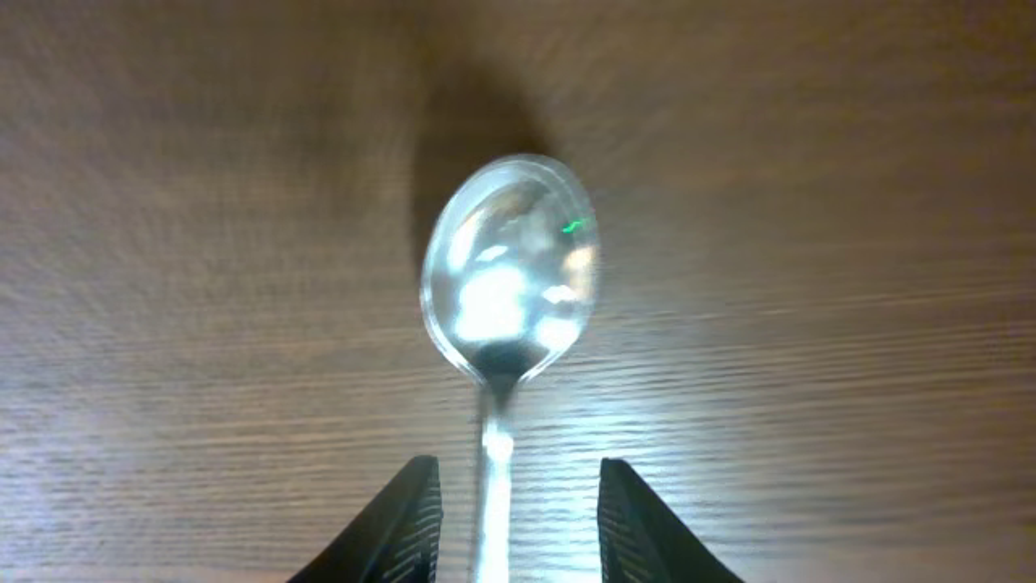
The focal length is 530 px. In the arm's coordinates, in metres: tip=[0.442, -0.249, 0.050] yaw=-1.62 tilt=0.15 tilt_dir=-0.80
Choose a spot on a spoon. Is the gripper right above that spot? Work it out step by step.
Spoon: pixel (509, 274)
Going straight down, the gripper lands at: (495, 365)
Error right in the image ≈ 0.003 m
Error up in the image ≈ 0.025 m
Image right, in the arm's axes = (cos(yaw), sin(yaw)) = (cos(-1.62), sin(-1.62)) = (-0.049, -0.999)
Image up, in the arm's axes = (-sin(yaw), cos(yaw)) = (0.999, -0.049)
Move = error right · image right + error up · image up = 0.003 · (-0.049, -0.999) + 0.025 · (0.999, -0.049) = (0.025, -0.004) m
Target = tip + move = (0.442, -0.249) + (0.025, -0.004) = (0.467, -0.253) m
Distance to move = √(0.025² + (-0.004)²) = 0.025 m
Lined up (within 0.02 m)? 0.025 ≥ 0.02, so no
